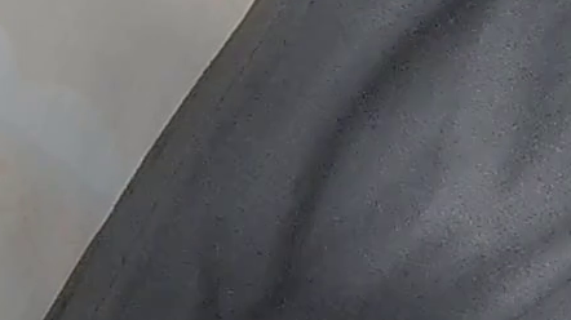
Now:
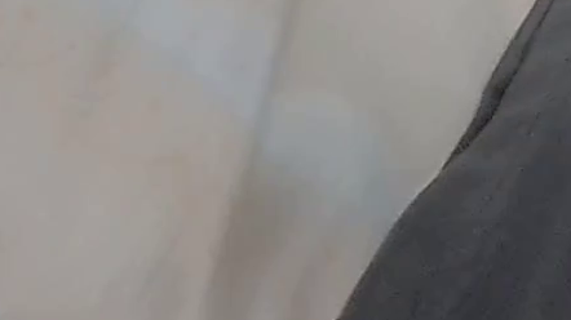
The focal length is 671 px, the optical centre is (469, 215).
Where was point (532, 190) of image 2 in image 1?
out of view
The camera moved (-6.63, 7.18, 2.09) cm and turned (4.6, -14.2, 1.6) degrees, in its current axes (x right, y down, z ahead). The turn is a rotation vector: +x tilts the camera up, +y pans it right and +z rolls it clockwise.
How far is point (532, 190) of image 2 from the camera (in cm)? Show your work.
In image 1: out of view, so can't triangulate
Estimated depth ≈ 12.1 cm
